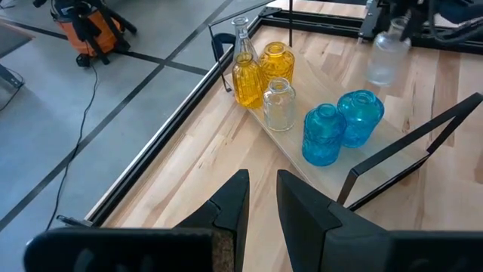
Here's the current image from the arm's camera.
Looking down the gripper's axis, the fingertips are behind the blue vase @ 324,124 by 9.6 inches.
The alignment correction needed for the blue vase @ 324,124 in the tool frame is 4.2 inches to the right and 1.8 inches down.
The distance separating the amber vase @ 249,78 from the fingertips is 15.4 inches.
